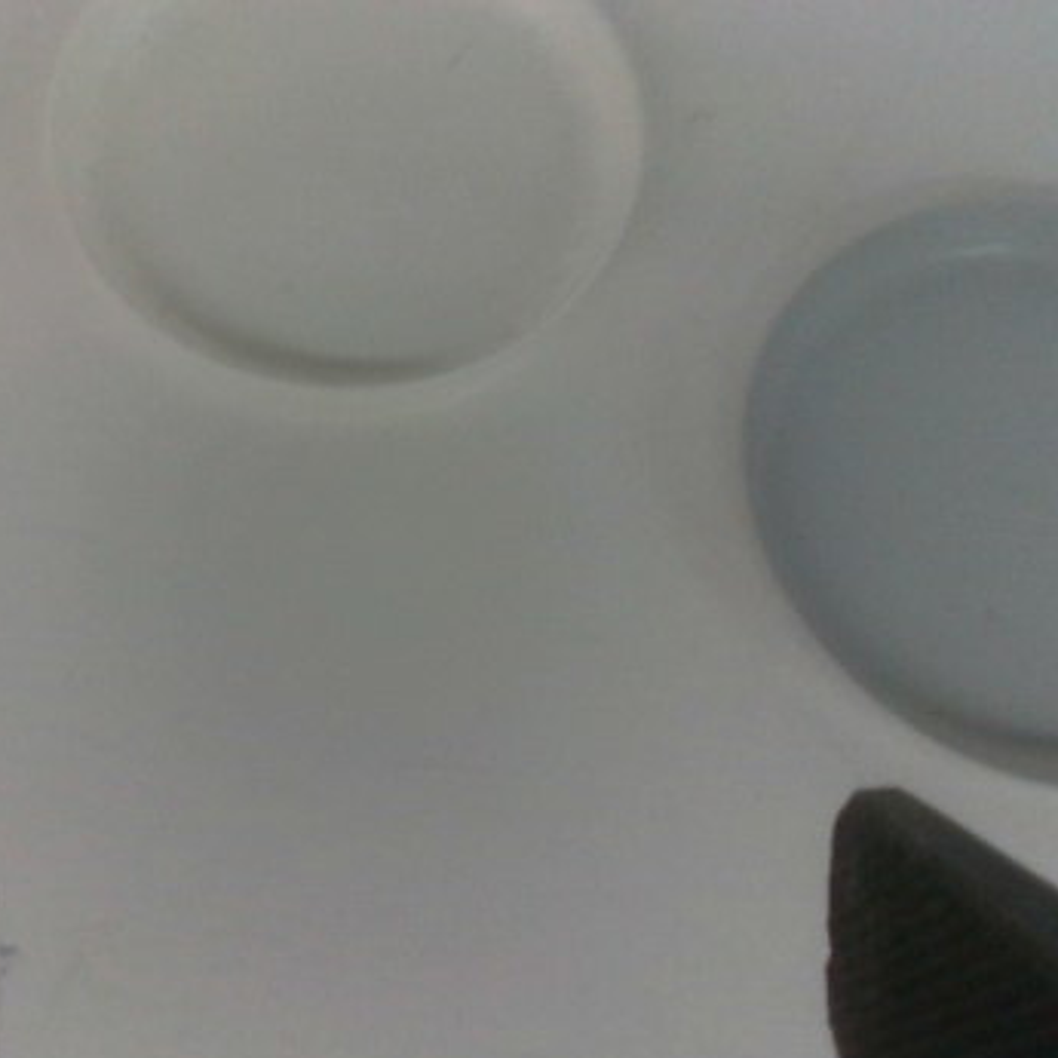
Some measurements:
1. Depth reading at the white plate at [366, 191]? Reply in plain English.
Estimated at 44.8 centimeters.
